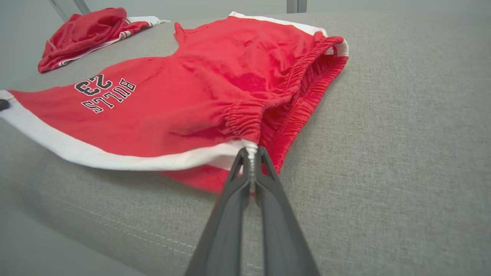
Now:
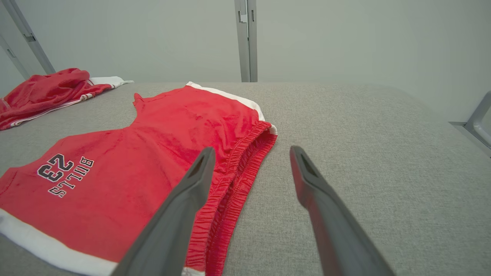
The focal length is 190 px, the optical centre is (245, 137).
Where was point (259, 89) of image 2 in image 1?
[316, 17]
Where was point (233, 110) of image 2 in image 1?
[288, 36]
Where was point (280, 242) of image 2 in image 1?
[356, 183]
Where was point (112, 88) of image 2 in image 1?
[150, 26]
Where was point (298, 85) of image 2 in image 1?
[367, 12]
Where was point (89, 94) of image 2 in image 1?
[128, 31]
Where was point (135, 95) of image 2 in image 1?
[176, 25]
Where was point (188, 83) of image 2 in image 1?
[231, 14]
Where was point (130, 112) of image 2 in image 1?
[169, 45]
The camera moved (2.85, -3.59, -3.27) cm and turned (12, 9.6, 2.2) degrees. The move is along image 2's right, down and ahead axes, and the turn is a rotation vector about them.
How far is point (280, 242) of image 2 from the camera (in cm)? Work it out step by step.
In image 1: (356, 183)
Lens distortion: small
Corrected for the turn = (356, 183) rotated by (-12, -9.6, -2.2) degrees = (325, 218)
Shift in x = 325 - 280 = 45 px
Pixels from centre = 325 - 245 = 80 px
Depth = (focal length · move right - pixels from centre · move ahead) / shift = (190 · 2.85 - 80 · (-3.27)) / 45 = (541.5 - (-261.6)) / 45 = 803.1 / 45 = 17.8 cm
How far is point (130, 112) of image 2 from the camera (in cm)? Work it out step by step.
In image 1: (169, 45)
Lens distortion: small
Corrected for the turn = (169, 45) rotated by (-12, -9.6, -2.2) degrees = (134, 88)
Shift in y = 88 - 112 = -24 px
Pixels from centre = 88 - 137 = -49 px
Depth = (focal length · move down - pixels from centre · move ahead) / shift = (190 · (-3.59) - (-49) · (-3.27)) / (-24) = (-682.1 - 160.23) / (-24) = -842.33 / (-24) = 35.1 cm
